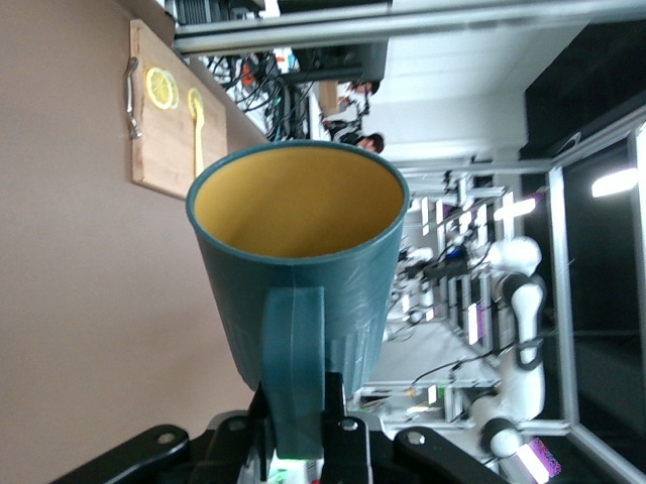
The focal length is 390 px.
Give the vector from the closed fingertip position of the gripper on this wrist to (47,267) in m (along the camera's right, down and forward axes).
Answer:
(-0.273, -0.041, 0.231)

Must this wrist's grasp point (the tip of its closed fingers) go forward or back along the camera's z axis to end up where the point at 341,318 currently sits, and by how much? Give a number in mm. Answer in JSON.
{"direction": "back", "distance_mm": 37}

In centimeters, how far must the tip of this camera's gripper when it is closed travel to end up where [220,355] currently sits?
70.8

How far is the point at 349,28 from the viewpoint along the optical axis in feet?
2.111

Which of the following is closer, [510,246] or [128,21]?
[128,21]

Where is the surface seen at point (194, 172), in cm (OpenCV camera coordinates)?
(-24.0, -13.4, 71.0)

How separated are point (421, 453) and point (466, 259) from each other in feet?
3.236

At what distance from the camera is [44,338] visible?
1.268ft

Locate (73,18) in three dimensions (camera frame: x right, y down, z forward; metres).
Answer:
(-0.291, -0.262, 0.446)

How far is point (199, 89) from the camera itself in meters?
0.747

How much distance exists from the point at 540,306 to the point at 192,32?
36.81 inches

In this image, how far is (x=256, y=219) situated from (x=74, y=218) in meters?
0.367

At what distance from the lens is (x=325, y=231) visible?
7.17 inches

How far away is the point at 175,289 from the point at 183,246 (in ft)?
0.262

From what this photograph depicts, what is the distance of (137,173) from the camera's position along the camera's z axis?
54.9 cm

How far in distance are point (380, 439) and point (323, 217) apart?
96 mm

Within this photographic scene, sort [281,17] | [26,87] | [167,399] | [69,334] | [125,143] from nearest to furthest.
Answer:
[26,87]
[69,334]
[125,143]
[167,399]
[281,17]

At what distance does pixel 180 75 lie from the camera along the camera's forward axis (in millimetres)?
677

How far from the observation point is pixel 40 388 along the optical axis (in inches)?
14.95

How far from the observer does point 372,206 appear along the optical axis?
6.49 inches

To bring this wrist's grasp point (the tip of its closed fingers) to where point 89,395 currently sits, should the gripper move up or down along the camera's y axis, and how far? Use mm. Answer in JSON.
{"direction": "down", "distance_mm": 109}

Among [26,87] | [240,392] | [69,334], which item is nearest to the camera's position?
[26,87]

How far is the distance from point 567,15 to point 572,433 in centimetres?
141.6

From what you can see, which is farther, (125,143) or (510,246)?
(510,246)

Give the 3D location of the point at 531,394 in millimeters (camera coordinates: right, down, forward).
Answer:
(520, 376, 982)

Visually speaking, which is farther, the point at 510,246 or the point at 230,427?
the point at 510,246

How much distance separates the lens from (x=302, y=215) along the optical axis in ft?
0.584
